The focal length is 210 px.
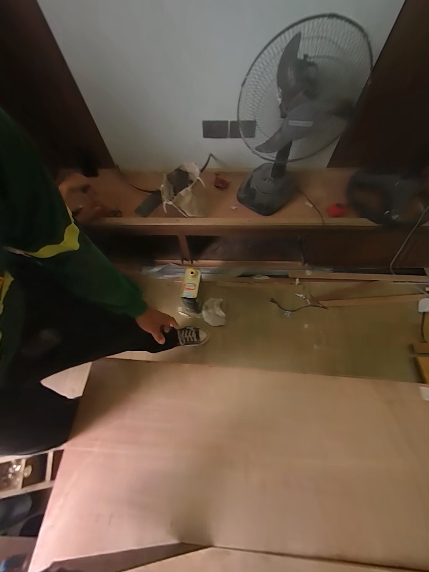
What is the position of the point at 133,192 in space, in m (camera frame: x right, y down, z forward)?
(-0.448, -0.517, 1.175)

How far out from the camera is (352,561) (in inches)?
20.84

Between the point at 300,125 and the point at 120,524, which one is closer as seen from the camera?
the point at 120,524

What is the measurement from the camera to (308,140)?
771mm

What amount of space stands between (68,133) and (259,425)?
1.57 m

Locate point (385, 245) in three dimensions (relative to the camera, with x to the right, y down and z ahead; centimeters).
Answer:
(88.4, -21.2, 110.3)

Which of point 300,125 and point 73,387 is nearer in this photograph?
point 300,125

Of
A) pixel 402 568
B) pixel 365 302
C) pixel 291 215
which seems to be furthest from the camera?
pixel 365 302

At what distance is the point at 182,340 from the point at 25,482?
82.1 centimetres

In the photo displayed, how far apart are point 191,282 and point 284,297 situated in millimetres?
573

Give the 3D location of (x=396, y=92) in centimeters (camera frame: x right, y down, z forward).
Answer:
(91.7, -97.3, 107.3)

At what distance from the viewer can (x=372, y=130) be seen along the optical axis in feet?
4.33

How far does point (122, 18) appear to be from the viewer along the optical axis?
802 mm

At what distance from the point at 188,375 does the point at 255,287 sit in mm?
715

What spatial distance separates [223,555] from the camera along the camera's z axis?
55.0 centimetres

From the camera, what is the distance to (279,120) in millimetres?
725

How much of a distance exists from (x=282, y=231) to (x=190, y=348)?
780mm

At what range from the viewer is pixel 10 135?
23.6 cm

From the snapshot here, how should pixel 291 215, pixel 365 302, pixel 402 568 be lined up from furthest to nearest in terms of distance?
pixel 365 302 → pixel 291 215 → pixel 402 568

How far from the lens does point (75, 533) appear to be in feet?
1.84

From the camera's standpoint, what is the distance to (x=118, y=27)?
889 millimetres

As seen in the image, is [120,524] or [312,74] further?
[312,74]

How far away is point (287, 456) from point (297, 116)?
1048 millimetres
